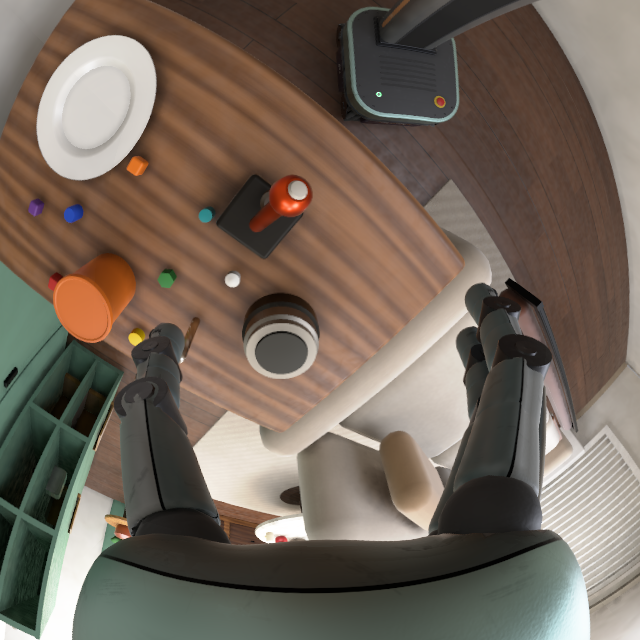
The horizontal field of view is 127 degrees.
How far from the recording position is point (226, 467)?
2103 mm

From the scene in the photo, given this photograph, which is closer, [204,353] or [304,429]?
[204,353]

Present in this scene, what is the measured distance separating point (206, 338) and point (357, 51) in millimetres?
998

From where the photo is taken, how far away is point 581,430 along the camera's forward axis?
2.786 meters

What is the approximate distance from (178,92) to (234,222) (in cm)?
24.3

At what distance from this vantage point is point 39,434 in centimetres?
96.8

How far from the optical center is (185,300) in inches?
19.64

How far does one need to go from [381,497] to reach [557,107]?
2.217 metres

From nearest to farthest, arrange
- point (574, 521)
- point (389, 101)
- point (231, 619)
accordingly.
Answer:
point (231, 619) < point (389, 101) < point (574, 521)

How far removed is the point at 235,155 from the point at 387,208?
26.6 centimetres

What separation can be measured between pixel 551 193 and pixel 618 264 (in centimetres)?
141.7

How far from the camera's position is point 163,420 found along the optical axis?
6.8cm

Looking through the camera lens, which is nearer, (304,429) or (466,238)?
(304,429)

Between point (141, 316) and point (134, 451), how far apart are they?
0.545m

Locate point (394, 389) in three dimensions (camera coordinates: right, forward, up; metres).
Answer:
(0.271, 1.006, -0.253)

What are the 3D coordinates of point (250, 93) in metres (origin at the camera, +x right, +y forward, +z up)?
(-0.105, 0.333, 0.342)

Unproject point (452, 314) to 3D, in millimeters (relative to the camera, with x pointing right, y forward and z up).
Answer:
(333, 674, 14)

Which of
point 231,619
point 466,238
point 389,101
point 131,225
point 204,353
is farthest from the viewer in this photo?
point 466,238

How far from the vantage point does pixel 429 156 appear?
1.102 meters

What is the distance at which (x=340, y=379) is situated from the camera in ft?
2.139

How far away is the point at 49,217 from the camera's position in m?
0.357

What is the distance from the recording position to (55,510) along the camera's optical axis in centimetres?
113.1

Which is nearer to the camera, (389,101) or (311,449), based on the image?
(389,101)
